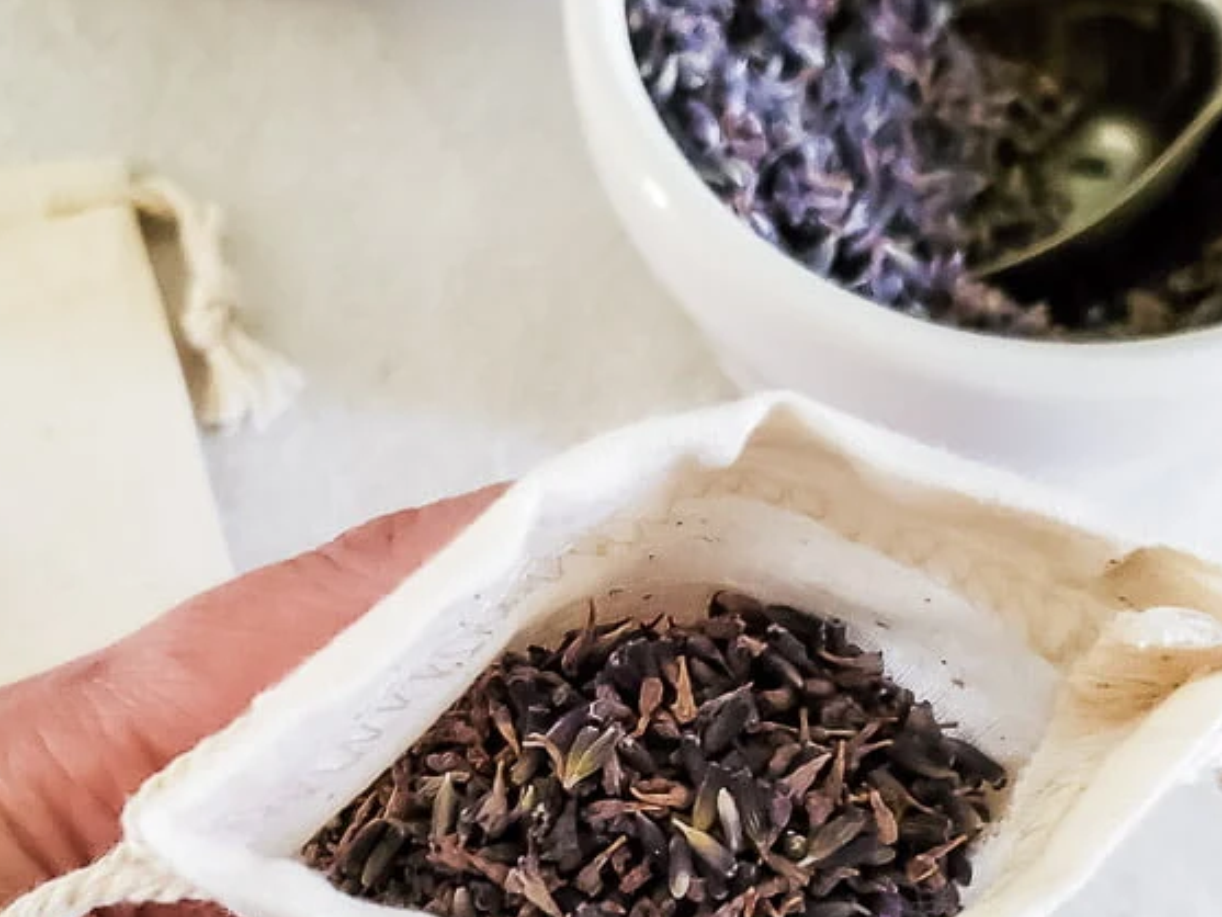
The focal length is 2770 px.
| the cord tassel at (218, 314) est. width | 0.7cm |
